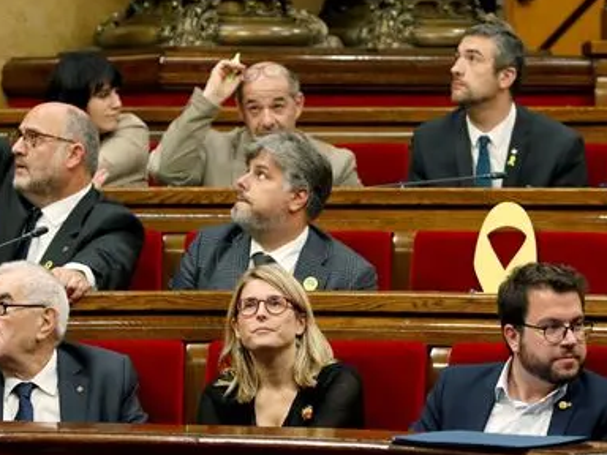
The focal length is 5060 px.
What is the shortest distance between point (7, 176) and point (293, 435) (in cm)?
424

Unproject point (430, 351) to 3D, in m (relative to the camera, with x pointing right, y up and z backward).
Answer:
(0.24, -0.23, -9.47)

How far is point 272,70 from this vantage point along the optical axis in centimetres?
1257

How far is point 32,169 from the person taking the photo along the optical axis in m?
11.0

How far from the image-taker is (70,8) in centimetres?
1841

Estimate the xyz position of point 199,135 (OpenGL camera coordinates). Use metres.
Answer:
(-0.27, 0.24, -13.06)

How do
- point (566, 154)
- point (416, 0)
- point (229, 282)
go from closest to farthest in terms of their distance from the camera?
point (229, 282) → point (566, 154) → point (416, 0)

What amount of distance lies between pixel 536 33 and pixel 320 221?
15044 millimetres

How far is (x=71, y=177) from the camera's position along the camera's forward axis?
36.2ft

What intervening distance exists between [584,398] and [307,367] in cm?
64

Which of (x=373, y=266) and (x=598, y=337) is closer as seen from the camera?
(x=598, y=337)

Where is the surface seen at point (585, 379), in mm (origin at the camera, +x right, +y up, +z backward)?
(491, -266, -8797)

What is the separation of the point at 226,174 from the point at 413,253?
6.88ft

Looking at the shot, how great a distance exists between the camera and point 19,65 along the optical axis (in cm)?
1762

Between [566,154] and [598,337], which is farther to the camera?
[566,154]

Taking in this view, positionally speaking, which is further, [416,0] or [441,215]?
[416,0]

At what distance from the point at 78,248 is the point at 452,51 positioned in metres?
6.91

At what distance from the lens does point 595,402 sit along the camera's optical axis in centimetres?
872

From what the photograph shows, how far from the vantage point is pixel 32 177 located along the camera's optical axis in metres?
11.0

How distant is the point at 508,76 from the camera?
1326cm

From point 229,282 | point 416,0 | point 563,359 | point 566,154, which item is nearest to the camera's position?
point 563,359

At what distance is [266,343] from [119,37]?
27.5ft

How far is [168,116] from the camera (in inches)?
597
